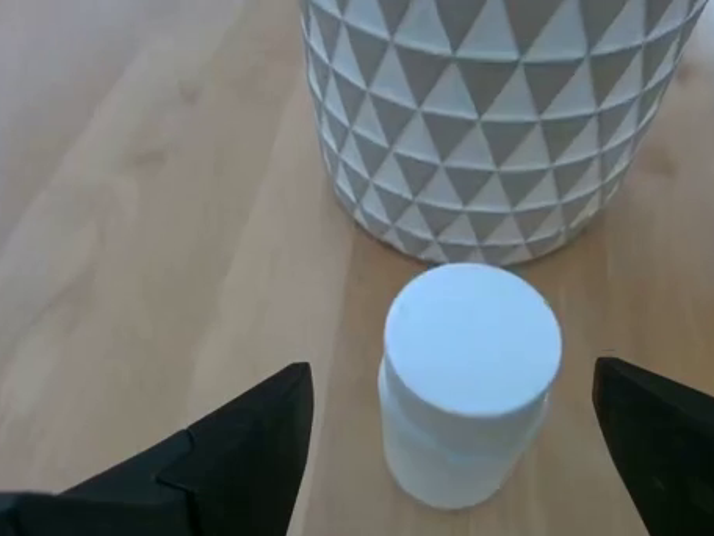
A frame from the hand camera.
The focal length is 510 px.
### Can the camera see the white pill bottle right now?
yes

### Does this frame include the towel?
no

